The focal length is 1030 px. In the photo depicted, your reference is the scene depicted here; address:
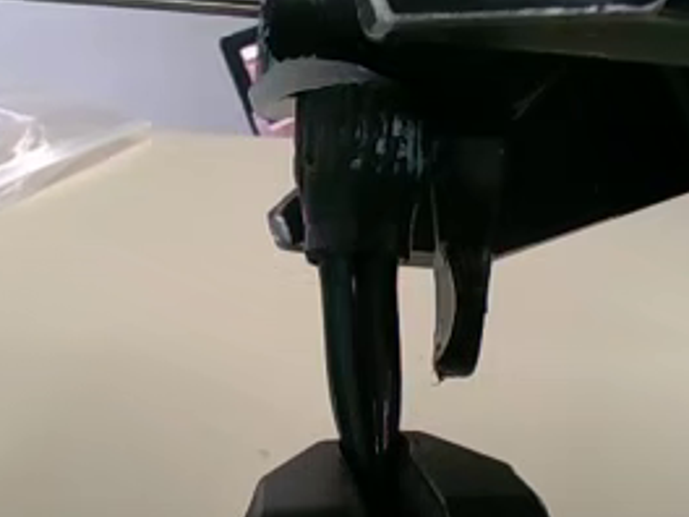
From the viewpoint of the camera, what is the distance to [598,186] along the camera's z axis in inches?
5.21

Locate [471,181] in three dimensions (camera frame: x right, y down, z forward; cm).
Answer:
(1.0, -0.6, 8.7)

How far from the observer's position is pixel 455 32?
7.7 centimetres

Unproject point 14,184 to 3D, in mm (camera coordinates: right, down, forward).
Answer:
(-172, -38, 526)

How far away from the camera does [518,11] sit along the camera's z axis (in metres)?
0.074

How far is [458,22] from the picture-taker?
0.076m

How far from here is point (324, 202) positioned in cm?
8.5

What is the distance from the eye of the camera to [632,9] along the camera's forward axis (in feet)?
0.229

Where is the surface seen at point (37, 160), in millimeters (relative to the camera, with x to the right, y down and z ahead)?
(-166, -52, 547)

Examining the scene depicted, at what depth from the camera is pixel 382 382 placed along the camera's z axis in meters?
0.090

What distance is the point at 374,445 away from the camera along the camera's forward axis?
0.296 ft

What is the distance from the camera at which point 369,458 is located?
0.296ft
